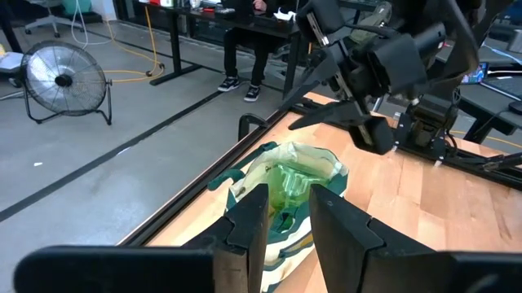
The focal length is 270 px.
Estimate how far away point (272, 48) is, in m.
2.469
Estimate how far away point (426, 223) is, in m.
0.508
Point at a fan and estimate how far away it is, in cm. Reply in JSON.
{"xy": [66, 84], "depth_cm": 200.8}
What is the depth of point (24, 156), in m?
1.778
